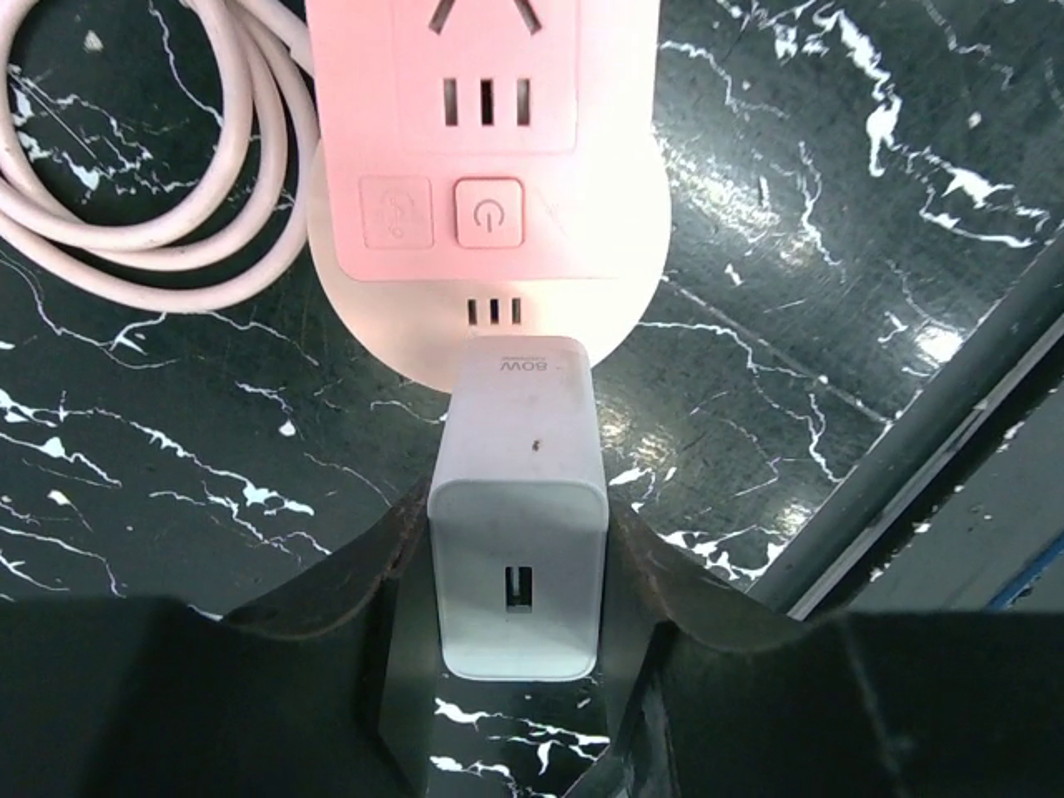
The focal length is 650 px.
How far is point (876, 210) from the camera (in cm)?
21.2
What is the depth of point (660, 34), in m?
0.19
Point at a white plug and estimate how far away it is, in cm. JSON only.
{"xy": [519, 507], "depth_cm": 11.1}
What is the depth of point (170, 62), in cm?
18.1
